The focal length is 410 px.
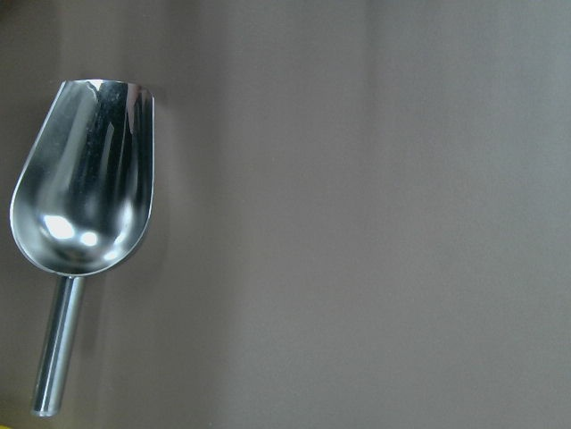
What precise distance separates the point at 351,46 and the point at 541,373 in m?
0.29

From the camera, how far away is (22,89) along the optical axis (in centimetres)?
31.9

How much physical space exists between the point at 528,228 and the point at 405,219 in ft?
0.30

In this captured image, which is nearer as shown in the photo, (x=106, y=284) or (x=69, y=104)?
(x=69, y=104)

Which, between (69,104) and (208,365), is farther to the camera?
(208,365)

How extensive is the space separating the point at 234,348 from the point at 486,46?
0.30 m

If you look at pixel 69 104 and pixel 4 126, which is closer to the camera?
pixel 69 104

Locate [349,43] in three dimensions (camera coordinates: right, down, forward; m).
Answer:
(0.047, -0.127, 0.308)

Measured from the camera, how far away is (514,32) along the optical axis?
0.30 meters

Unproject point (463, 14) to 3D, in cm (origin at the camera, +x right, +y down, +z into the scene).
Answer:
(13.1, -14.7, 30.4)

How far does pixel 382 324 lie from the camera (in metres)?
0.32

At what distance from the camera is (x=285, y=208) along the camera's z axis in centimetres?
31.6

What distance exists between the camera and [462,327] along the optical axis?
315 mm

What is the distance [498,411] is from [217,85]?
33.0 cm

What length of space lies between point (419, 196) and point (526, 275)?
10.1 cm

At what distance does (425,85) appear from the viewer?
1.010ft

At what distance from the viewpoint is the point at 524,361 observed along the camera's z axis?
1.031 feet

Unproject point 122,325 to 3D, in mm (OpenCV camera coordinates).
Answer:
(-129, 89, 325)

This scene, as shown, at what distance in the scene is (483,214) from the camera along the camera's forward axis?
0.31m

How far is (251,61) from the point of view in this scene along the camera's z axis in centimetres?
31.2

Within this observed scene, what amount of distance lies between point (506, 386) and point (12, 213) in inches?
15.03
